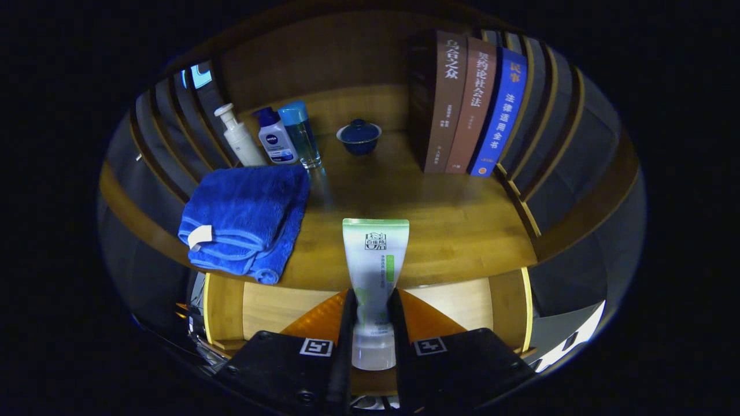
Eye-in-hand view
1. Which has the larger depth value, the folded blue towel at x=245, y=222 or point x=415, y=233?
Between the folded blue towel at x=245, y=222 and point x=415, y=233, the one lying at greater depth is point x=415, y=233.
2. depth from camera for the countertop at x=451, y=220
The countertop at x=451, y=220 has a depth from the camera of 0.236 meters.
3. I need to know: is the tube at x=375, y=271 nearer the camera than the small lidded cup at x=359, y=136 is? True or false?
True.
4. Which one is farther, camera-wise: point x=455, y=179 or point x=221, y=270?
Between point x=455, y=179 and point x=221, y=270, the one lying at greater depth is point x=455, y=179.
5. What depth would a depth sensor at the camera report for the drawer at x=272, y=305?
The drawer at x=272, y=305 lies at roughly 0.280 meters from the camera.
